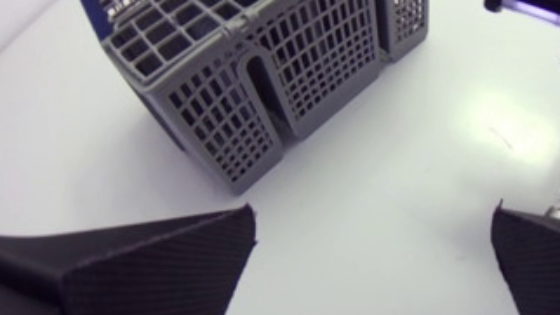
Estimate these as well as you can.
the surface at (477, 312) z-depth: 19.0 cm
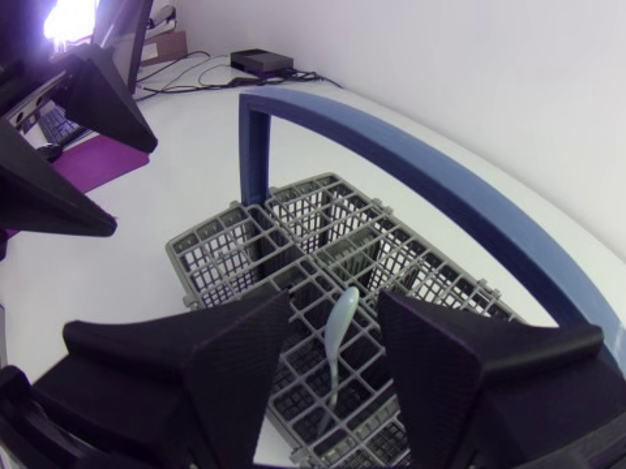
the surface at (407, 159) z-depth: 8.1 cm
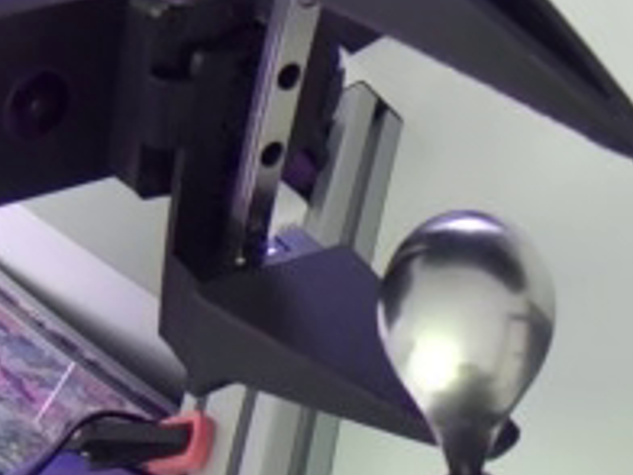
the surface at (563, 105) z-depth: 10.5 cm
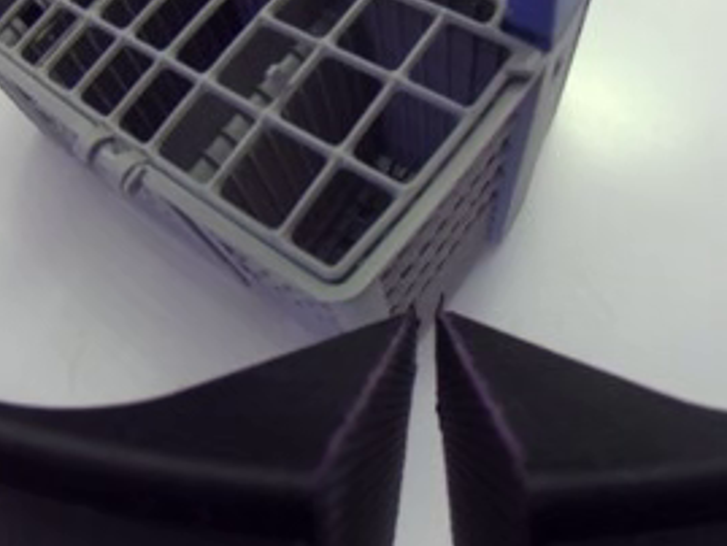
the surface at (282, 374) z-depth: 7.1 cm
